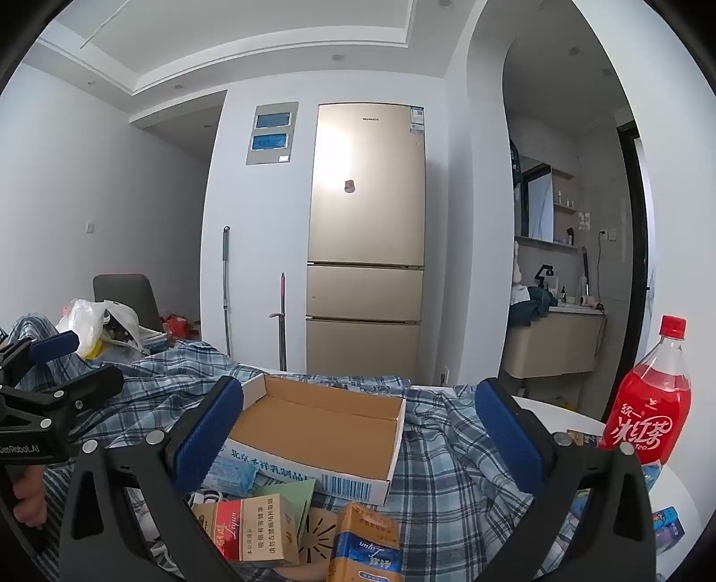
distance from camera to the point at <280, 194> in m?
approximately 1.68m
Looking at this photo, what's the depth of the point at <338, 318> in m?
approximately 1.24m
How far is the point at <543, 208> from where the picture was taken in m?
approximately 1.65m
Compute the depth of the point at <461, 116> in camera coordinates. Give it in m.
approximately 1.29m
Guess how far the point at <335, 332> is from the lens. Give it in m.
approximately 1.25m
